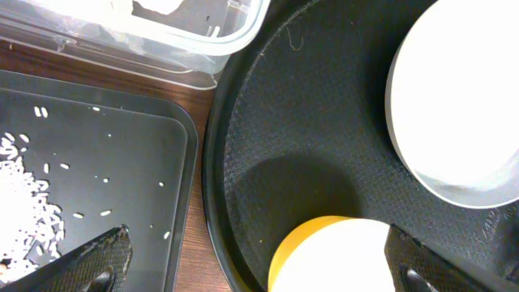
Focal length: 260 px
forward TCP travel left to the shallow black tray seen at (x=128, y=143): 4.0 inches.
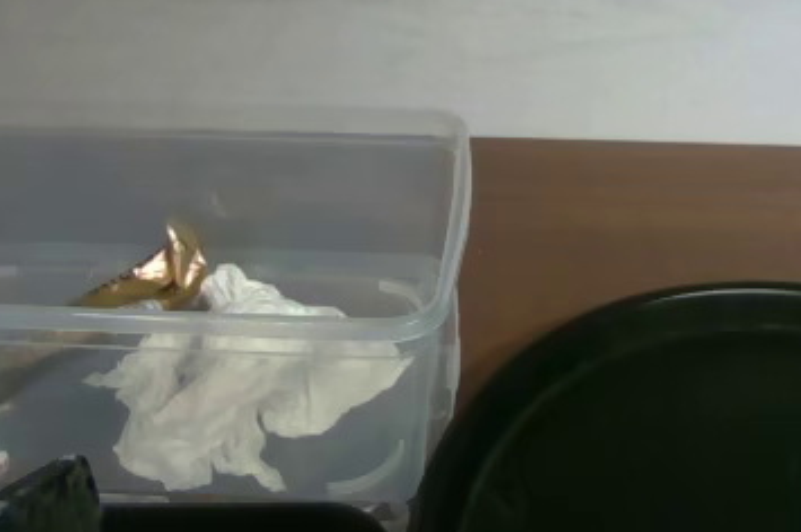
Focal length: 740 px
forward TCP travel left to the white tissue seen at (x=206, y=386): 6.9 inches.
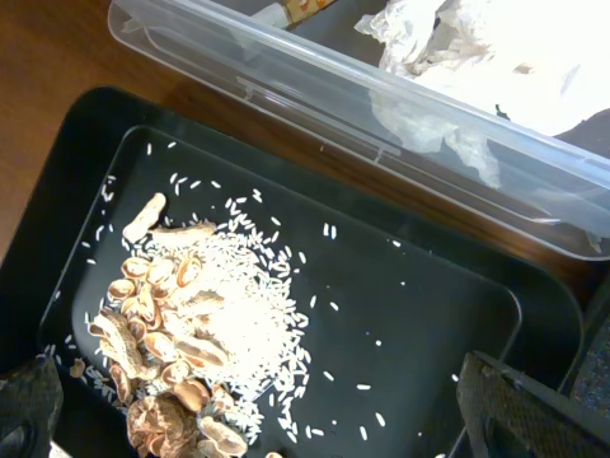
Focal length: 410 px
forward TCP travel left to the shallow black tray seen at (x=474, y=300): 3.6 inches.
